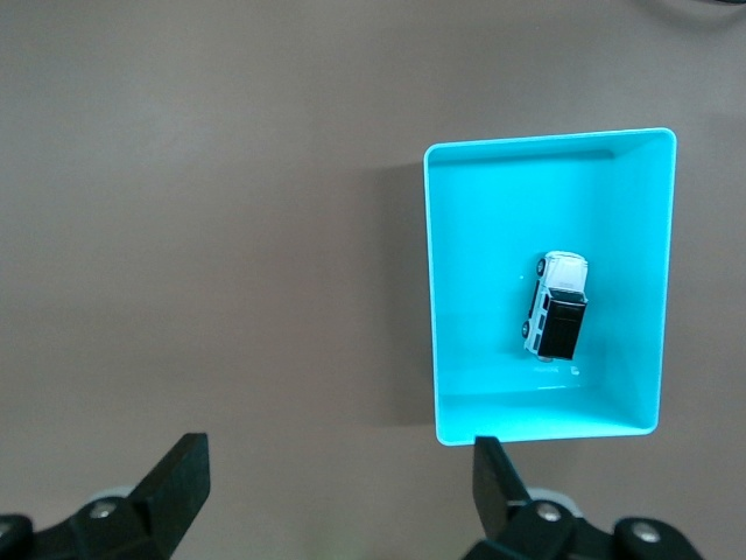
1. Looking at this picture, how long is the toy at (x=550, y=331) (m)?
0.130
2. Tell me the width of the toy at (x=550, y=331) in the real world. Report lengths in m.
0.058
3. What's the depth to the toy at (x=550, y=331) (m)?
0.525
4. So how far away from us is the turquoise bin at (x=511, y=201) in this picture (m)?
0.542
